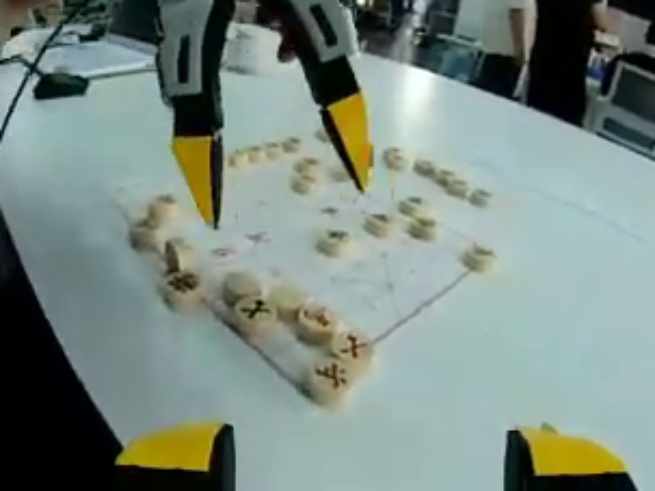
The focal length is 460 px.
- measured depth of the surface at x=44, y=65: 765 millimetres.
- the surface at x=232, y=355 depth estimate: 262 millimetres.
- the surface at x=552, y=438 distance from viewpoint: 92 millimetres.
